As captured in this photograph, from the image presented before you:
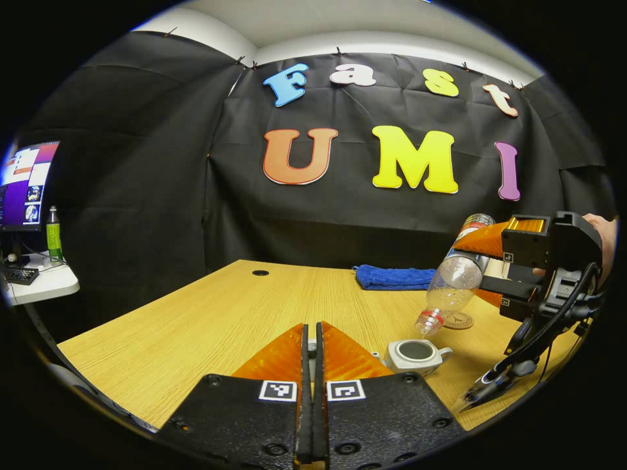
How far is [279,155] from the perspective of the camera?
0.796m

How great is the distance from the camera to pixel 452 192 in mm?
632

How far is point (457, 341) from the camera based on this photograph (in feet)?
0.771

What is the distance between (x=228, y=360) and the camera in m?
0.196

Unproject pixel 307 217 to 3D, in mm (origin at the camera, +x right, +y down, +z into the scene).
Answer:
(-20, -75, 758)

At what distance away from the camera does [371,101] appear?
2.333ft

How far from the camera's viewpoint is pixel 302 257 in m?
0.780

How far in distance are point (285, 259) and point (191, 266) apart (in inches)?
15.95

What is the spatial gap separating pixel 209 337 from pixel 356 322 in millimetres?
247

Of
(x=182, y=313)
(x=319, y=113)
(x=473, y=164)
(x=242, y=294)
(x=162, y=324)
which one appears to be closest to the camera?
(x=162, y=324)

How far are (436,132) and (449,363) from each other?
862mm

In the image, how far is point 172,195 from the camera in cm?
66.5

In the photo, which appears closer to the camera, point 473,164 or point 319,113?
point 473,164

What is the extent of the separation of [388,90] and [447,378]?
1.104 m

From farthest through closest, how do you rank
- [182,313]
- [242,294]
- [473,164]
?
[473,164] → [242,294] → [182,313]

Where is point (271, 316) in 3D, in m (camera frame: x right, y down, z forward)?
(-0.075, 0.164, 0.341)

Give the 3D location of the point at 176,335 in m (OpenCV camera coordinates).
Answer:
(-0.198, 0.163, 0.219)

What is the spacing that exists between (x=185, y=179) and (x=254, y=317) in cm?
70.5

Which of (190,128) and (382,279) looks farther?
(190,128)

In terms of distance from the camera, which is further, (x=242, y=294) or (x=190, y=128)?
(x=190, y=128)

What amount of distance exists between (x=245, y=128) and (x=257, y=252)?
0.641m

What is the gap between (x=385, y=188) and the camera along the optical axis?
2.314 feet

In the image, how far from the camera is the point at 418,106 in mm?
652
